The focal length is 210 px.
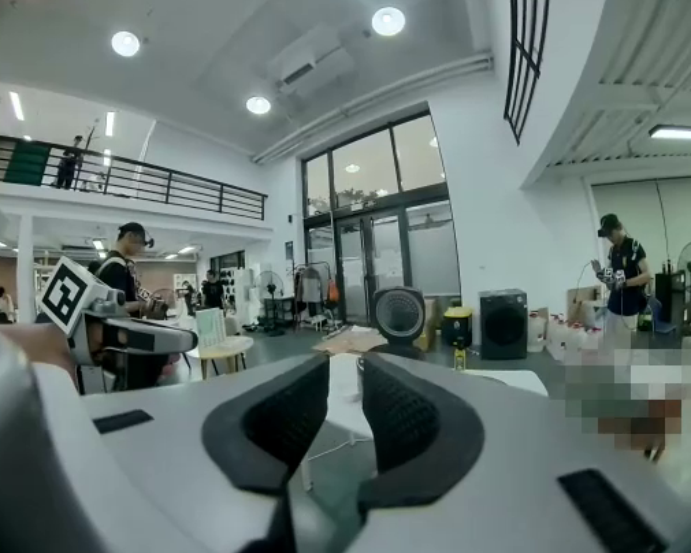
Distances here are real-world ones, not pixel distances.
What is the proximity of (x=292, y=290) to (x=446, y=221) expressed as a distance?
3.695m

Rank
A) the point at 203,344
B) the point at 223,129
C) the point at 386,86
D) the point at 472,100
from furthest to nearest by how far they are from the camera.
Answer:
the point at 223,129 → the point at 386,86 → the point at 472,100 → the point at 203,344

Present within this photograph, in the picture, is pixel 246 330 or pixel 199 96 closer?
pixel 199 96

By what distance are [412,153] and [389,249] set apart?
2009 mm

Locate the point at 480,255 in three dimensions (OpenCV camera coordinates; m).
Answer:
(2.136, -0.291, 2.895)

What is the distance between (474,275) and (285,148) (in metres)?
5.122

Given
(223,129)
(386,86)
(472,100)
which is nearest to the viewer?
(472,100)

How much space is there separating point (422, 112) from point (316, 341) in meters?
5.050

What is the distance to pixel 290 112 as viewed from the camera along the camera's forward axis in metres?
3.806

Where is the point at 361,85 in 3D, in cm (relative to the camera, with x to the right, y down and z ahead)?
(32.3, -381.0, 311.7)

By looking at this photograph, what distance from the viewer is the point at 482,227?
9.324ft

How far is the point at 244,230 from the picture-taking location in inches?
184.35

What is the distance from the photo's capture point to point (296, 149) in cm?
471.1

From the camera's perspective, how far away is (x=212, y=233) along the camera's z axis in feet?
13.089

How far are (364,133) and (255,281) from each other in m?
4.563

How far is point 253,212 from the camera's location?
5031mm

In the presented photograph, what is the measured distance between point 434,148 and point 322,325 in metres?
4.330

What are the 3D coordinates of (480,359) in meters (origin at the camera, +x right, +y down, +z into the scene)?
(1.742, 1.120, 2.352)

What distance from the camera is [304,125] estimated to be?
411.5 centimetres

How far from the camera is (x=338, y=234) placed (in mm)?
4586

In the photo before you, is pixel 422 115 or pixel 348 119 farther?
pixel 348 119

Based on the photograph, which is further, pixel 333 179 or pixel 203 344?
pixel 333 179

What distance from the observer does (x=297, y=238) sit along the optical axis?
4883 mm
